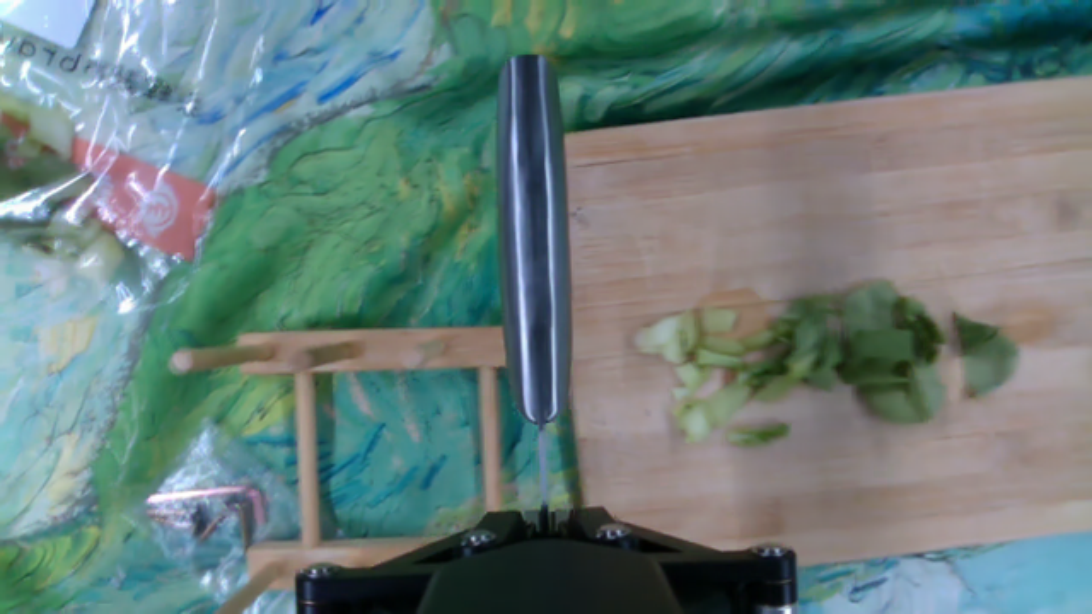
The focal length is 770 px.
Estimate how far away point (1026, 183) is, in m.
0.403
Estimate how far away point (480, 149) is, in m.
0.407
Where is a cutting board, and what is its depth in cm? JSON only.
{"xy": [748, 210], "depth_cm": 40.0}
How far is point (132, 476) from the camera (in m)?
0.408
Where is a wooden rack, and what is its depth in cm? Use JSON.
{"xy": [297, 355], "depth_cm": 39.7}
